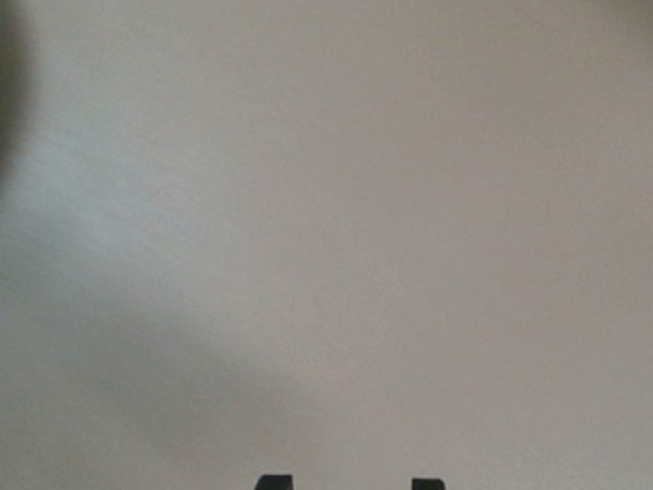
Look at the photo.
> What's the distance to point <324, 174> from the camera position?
As far as I can tell, point <324, 174> is 30.0 cm from the camera.
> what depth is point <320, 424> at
From where the picture was taken, point <320, 424> is about 27.5 cm away.
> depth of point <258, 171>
As far as I can tell, point <258, 171> is 30.1 cm from the camera.
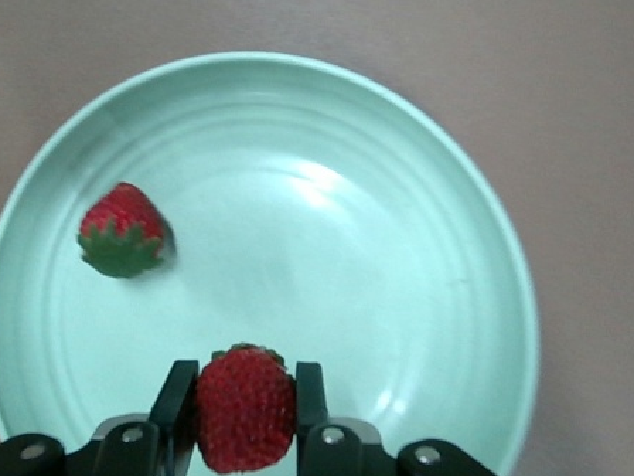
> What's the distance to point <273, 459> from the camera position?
As far as I can tell, point <273, 459> is 13.9 cm from the camera.
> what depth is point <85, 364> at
From where the picture was taken, point <85, 364> is about 21.6 cm away.
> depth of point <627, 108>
As far as I can tell, point <627, 108> is 20.2 cm from the camera.
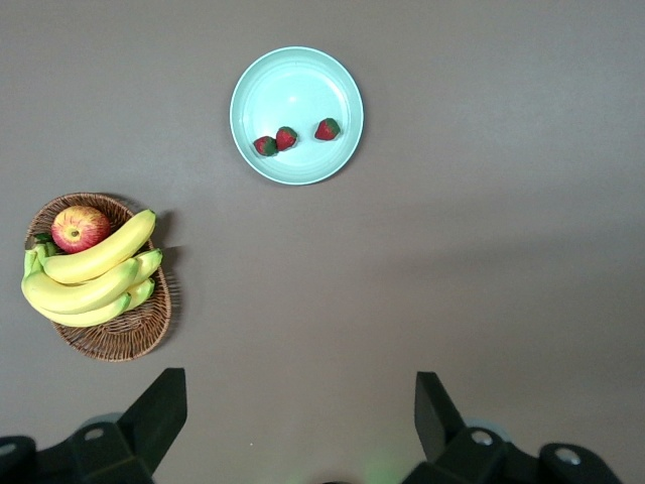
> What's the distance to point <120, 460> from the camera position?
As far as I can tell, point <120, 460> is 8.8 cm from the camera.
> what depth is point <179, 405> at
From where the picture was taken, point <179, 405> is about 14.5 cm away.
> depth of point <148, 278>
As far as I can tell, point <148, 278> is 60.4 cm from the camera.
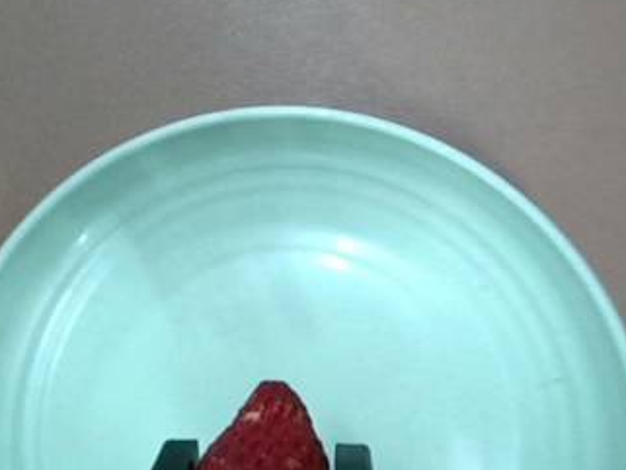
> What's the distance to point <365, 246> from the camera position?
As far as I can tell, point <365, 246> is 22.4 cm from the camera.
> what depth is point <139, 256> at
From where the picture was taken, point <139, 256> is about 22.6 cm away.
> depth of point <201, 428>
As far as I can tell, point <201, 428> is 22.8 cm from the camera.
